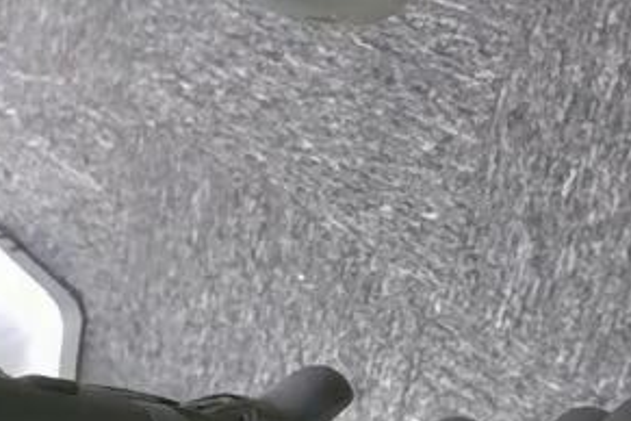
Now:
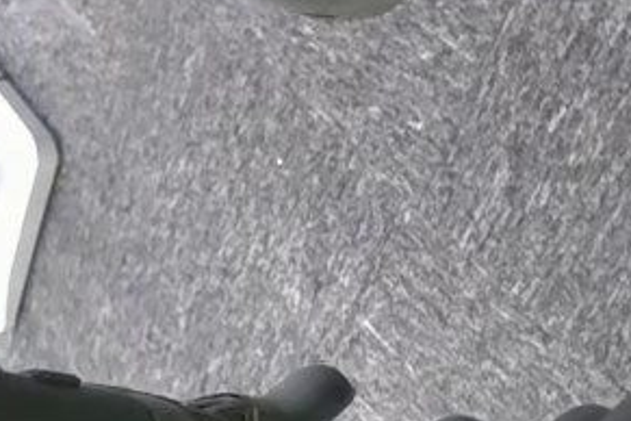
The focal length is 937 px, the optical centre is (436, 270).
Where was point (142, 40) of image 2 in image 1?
[146, 185]
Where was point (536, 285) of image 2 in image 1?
[580, 350]
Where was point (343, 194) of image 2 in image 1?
[370, 297]
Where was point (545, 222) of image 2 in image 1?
[577, 285]
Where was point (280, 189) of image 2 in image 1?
[306, 305]
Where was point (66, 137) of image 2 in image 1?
[86, 294]
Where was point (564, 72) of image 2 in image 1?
[568, 135]
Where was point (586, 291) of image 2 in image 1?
out of view
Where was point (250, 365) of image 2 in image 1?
out of view
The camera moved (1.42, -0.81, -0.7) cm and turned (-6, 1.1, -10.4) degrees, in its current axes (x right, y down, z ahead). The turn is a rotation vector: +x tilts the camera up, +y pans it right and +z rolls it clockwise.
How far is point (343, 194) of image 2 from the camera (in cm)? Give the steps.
In image 1: (370, 297)
Lens distortion: small
Corrected for the turn = (370, 297) rotated by (6, -1.1, 10.4) degrees = (357, 185)
Shift in x = 357 - 343 = 14 px
Pixels from centre = 357 - 436 = -79 px
Depth = (focal length * move right - pixels from centre * move ahead) / shift = (937 * 1.42 - (-79) * (-0.7)) / 14 = (1330.54 - 55.3) / 14 = 1275.24 / 14 = 91.1 cm
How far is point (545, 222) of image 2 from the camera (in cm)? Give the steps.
In image 1: (577, 285)
Lens distortion: small
Corrected for the turn = (577, 285) rotated by (6, -1.1, 10.4) degrees = (563, 211)
Shift in x = 563 - 545 = 18 px
Pixels from centre = 563 - 436 = 127 px
Depth = (focal length * move right - pixels from centre * move ahead) / shift = (937 * 1.42 - 127 * (-0.7)) / 18 = (1330.54 - (-88.9)) / 18 = 1419.44 / 18 = 78.9 cm
